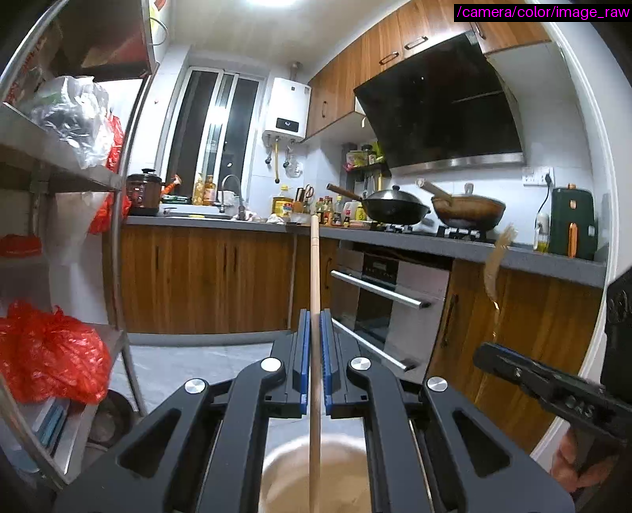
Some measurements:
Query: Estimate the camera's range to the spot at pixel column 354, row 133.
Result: 5.3 ft
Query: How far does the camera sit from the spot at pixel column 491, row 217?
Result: 2.2 ft
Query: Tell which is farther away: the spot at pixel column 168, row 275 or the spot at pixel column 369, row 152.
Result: The spot at pixel column 369, row 152
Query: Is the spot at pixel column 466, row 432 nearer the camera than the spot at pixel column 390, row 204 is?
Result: Yep
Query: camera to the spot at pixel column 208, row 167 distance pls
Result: 6.0 ft
